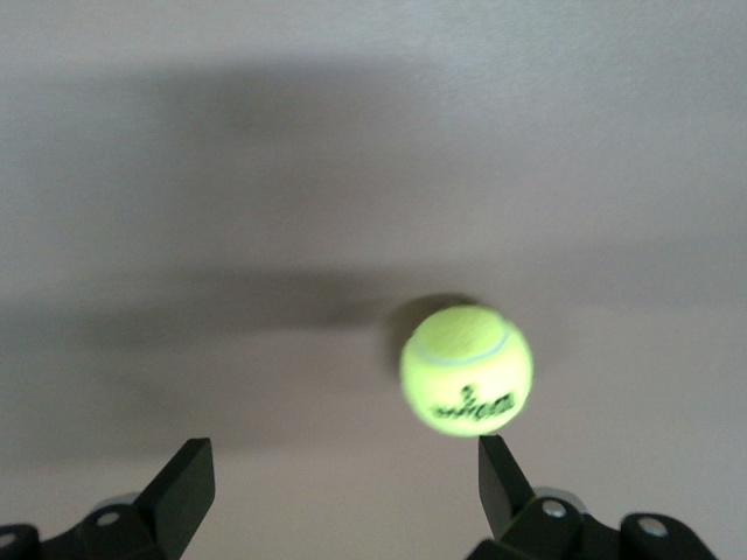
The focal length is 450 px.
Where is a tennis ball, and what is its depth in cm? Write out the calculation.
Pixel: (465, 362)
Endpoints: (400, 370), (531, 370)
Size in pixels = 531 - 400 = 131 px
Physical size ~ 6.5 cm
Distance = focal length * physical size / size in pixels = 450 * 6.5 / 131 = 22.3 cm
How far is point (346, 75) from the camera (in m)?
0.21
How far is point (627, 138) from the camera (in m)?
0.22
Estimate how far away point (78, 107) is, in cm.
20.9
